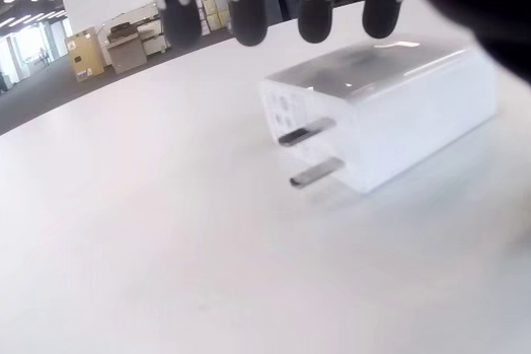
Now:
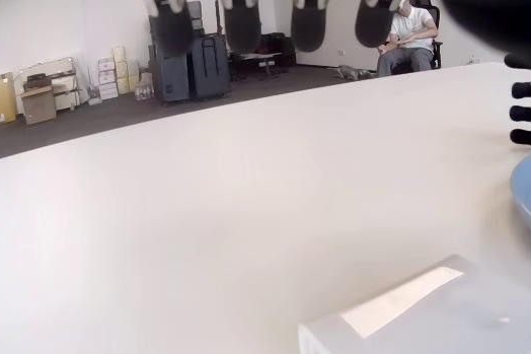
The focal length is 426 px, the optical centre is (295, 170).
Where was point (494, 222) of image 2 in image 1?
out of view
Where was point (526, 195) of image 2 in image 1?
out of view
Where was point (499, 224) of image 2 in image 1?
out of view
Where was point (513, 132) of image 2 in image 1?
out of view
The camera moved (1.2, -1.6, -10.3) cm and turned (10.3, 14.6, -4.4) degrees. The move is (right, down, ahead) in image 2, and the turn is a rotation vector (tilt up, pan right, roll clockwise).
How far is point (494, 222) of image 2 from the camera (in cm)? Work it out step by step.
In image 1: out of view, so can't triangulate
Estimated depth ≈ 21.7 cm
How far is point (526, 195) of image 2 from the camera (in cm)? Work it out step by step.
In image 1: out of view, so can't triangulate
Estimated depth ≈ 20.4 cm
